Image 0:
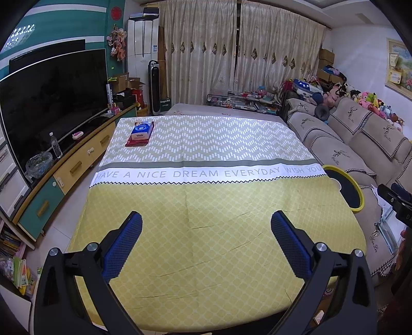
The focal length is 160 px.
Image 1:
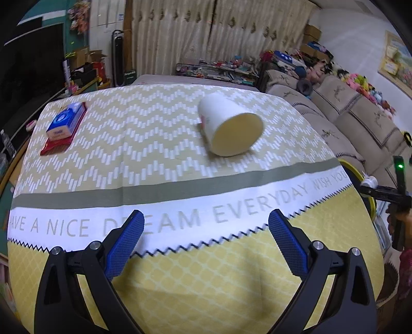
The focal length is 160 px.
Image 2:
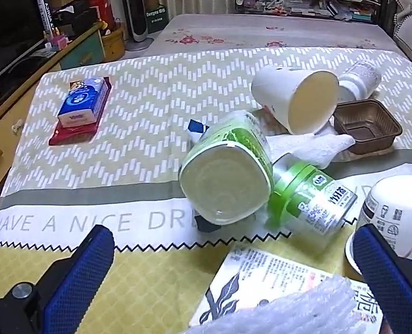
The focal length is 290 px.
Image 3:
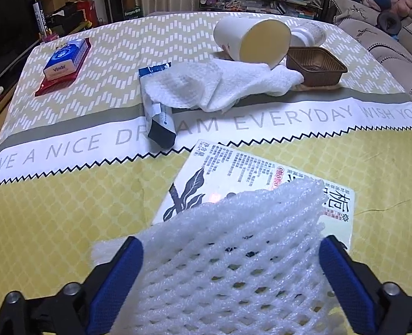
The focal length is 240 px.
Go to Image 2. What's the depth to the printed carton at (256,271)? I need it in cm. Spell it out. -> eighteen centimetres
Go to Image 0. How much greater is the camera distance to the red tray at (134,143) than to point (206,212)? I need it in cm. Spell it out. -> fifteen centimetres
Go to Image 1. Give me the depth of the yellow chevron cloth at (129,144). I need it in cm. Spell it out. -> nineteen centimetres
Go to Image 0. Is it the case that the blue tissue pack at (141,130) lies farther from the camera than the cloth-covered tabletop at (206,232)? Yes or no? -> yes
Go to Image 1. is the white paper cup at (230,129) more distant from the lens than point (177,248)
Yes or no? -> yes
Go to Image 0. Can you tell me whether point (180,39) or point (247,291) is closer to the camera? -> point (247,291)
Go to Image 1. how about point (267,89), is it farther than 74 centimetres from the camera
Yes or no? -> yes
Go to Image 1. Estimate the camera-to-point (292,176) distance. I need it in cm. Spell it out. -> twenty centimetres
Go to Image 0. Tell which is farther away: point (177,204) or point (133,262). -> point (177,204)
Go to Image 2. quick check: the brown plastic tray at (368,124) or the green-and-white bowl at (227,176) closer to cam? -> the green-and-white bowl
